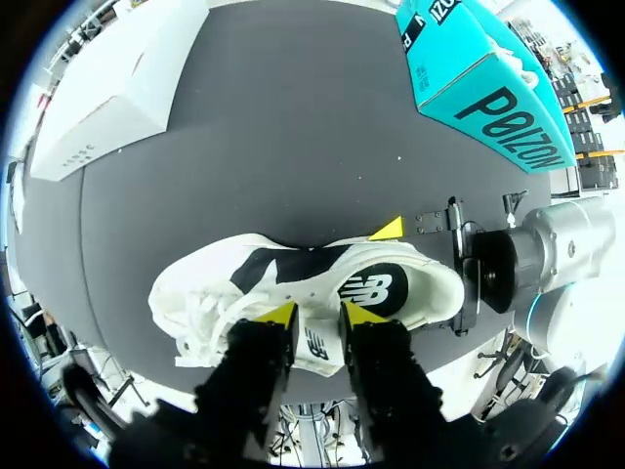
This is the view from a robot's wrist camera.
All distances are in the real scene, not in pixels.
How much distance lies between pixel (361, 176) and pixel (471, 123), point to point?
20.4 centimeters
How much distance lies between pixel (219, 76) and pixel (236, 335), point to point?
29.2 centimeters
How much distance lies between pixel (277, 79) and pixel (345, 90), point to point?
8.7 centimeters
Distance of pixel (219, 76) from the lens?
19.4 centimeters
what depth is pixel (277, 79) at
20.5 centimeters
